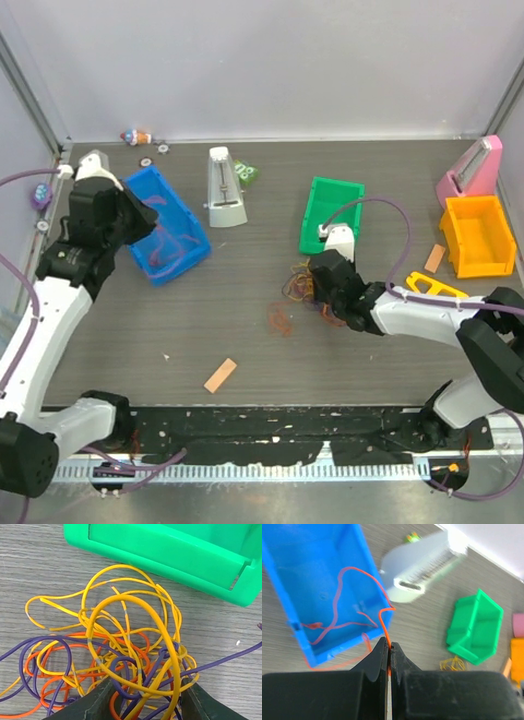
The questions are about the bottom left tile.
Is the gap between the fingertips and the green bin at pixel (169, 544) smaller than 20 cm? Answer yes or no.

Yes

